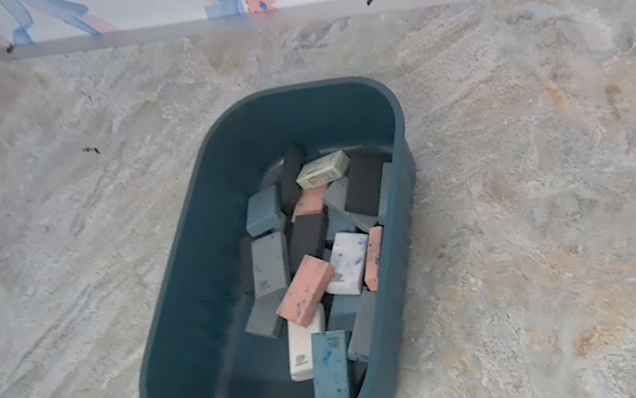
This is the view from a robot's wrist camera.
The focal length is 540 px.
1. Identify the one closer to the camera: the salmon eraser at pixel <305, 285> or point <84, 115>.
The salmon eraser at pixel <305, 285>.
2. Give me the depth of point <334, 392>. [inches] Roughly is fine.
About 13 inches.
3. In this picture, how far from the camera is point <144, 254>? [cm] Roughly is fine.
About 52 centimetres.
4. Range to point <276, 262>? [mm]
About 406 millimetres.
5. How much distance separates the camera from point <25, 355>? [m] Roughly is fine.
About 0.53 metres.
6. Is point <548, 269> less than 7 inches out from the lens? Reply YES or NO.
NO.
